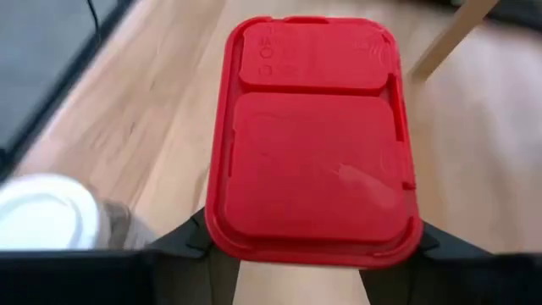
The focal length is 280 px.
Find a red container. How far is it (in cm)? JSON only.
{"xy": [311, 195], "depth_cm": 5.5}
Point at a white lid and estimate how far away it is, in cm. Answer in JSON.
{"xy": [53, 219], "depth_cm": 9.6}
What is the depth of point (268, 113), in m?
0.060
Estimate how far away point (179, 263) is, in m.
0.045
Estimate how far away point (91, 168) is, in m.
0.215
